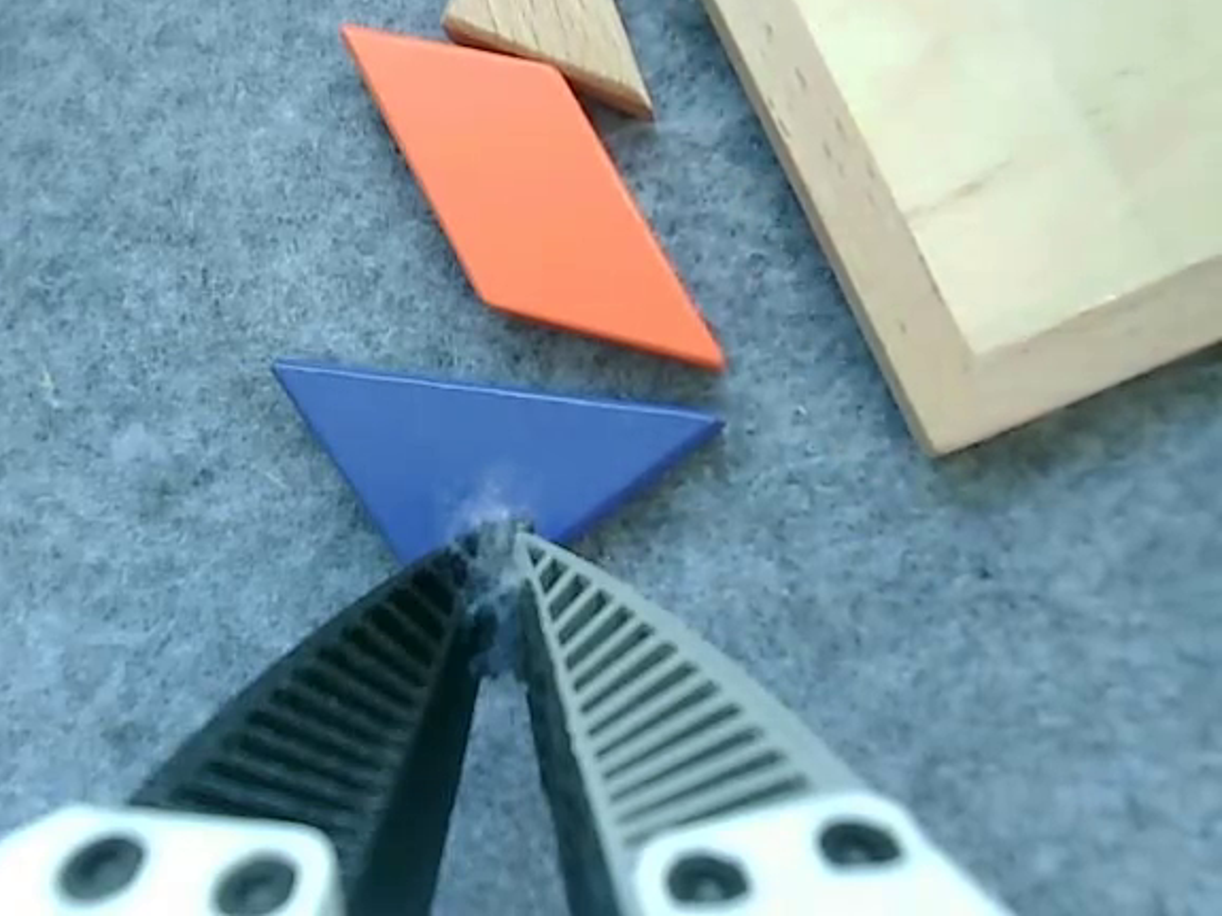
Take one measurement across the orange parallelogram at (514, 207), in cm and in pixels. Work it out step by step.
Physical size ≈ 2.5 cm
Endpoints: (453, 243), (606, 155)
Size in the image = √((606 − 453)² + (243 − 155)²) = 177 px
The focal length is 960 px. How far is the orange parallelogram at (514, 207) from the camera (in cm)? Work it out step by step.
Distance from the camera = focal length × physical size ÷ size in the image = 960 × 2.5 ÷ 177 = 13.6 cm
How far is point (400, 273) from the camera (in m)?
0.148
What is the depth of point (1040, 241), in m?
0.127
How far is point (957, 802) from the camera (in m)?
0.125
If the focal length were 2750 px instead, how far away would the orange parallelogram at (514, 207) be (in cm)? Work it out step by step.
Distance from the camera = focal length × physical size ÷ size in the image = 2750 × 2.5 ÷ 177 = 38.8 cm
